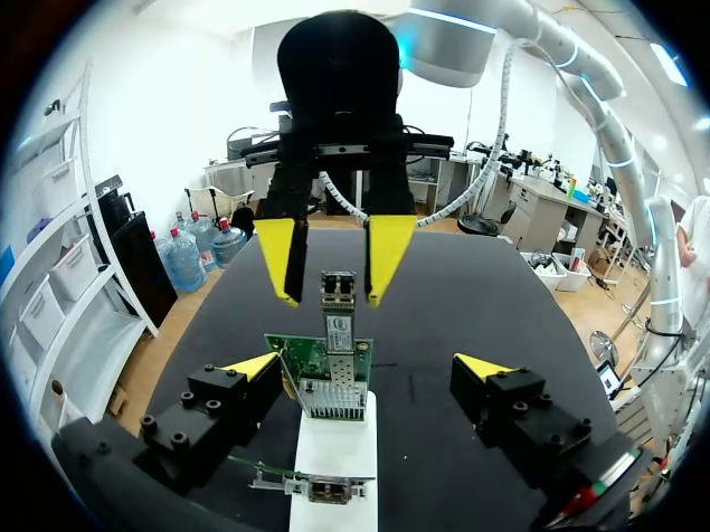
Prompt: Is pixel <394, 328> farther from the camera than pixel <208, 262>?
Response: No.

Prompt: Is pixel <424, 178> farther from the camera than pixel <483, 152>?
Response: Yes.

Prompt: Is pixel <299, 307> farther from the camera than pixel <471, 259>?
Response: No.

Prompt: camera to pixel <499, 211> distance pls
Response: About 1.85 m.

